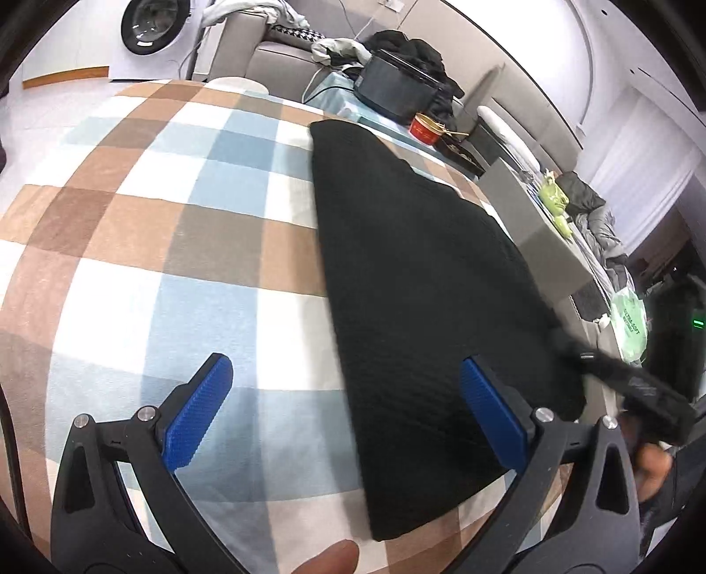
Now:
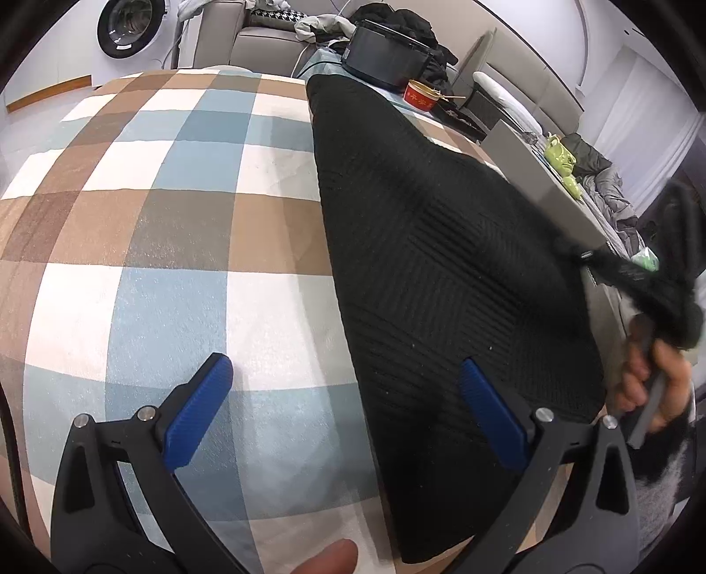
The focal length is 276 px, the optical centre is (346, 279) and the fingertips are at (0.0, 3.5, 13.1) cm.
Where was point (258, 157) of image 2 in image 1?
[283, 187]
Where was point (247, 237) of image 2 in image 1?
[275, 260]
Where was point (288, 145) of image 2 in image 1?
[309, 177]
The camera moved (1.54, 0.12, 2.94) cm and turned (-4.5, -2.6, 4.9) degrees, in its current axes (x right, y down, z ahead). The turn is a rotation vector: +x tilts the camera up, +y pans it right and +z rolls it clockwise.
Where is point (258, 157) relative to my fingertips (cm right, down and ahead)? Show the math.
In image 1: (283, 187)
Lens distortion: too large to triangulate
Depth by eye: about 18.7 cm
Right of the camera: about -6.6 cm
Down from the camera: about -9.2 cm
From the fingertips = (right, down, depth) - fingertips = (-6.6, -9.2, 18.7) - (0.0, 3.5, 13.1) = (-6.6, -12.7, 5.6) cm
Between the fingers? no
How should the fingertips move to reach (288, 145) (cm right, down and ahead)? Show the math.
In image 1: (309, 177)
Lens distortion: too large to triangulate
Depth by eye: about 20.9 cm
Right of the camera: about -4.9 cm
Down from the camera: about -11.3 cm
From the fingertips = (right, down, depth) - fingertips = (-4.9, -11.3, 20.9) - (0.0, 3.5, 13.1) = (-4.9, -14.8, 7.8) cm
Between the fingers? no
